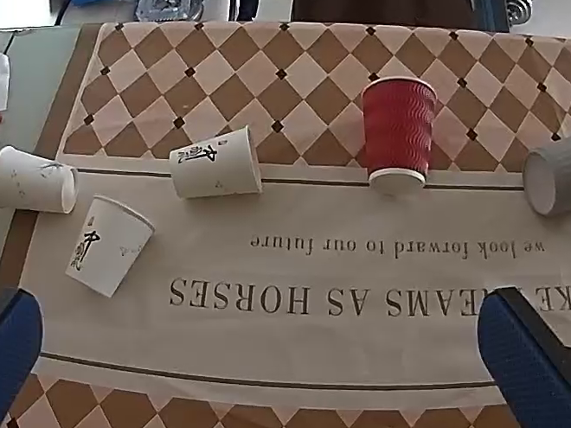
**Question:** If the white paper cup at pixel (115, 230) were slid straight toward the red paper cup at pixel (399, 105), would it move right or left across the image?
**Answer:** right

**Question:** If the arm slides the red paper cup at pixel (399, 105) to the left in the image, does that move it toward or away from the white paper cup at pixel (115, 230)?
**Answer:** toward

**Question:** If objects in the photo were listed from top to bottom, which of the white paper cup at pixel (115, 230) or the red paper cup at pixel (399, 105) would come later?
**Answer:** the white paper cup

